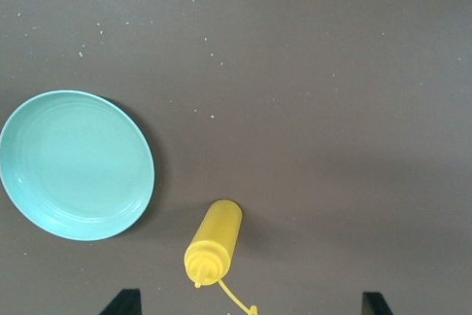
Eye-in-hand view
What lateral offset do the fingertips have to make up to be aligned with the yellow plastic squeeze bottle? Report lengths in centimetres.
Left by 5.7cm.

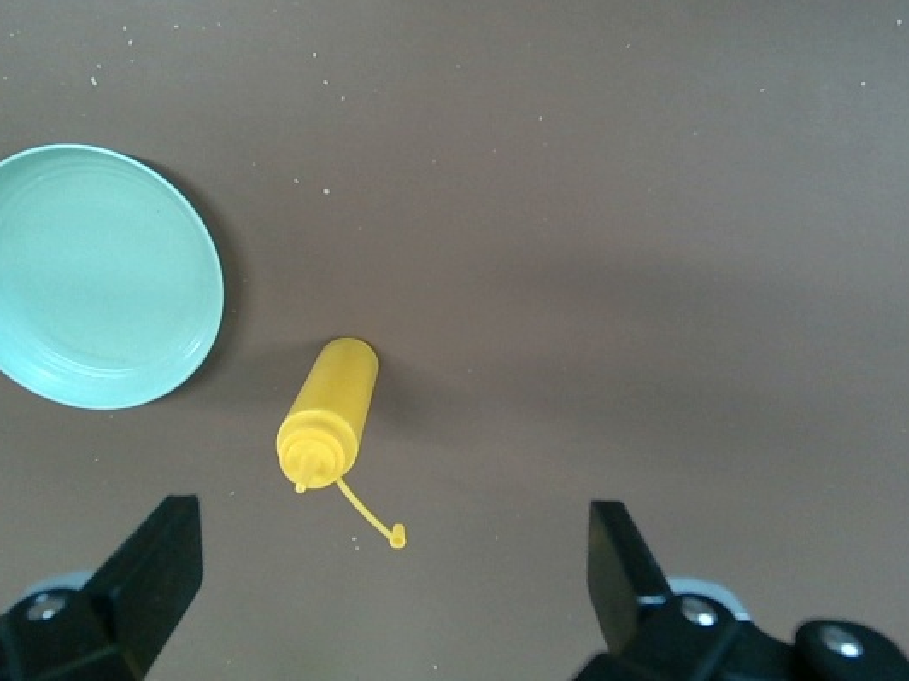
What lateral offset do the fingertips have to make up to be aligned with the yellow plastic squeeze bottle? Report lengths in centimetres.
Left by 5.7cm.

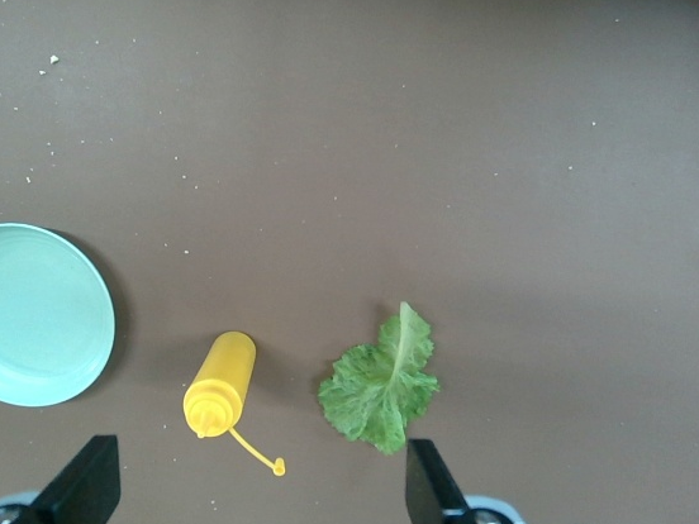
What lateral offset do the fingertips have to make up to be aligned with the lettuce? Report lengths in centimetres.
Right by 9.6cm.

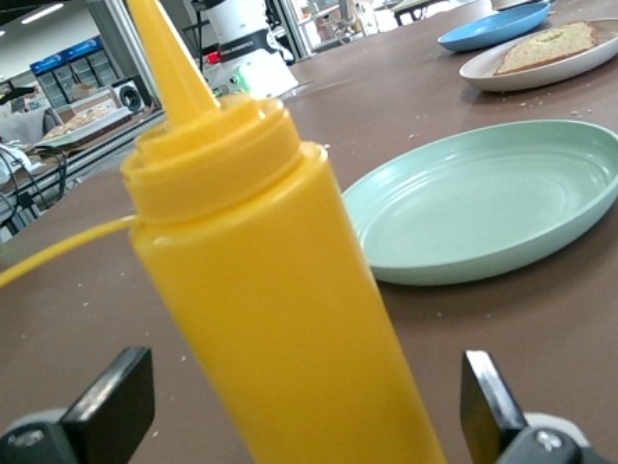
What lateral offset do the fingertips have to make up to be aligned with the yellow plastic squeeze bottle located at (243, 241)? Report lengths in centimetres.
Left by 1.0cm.

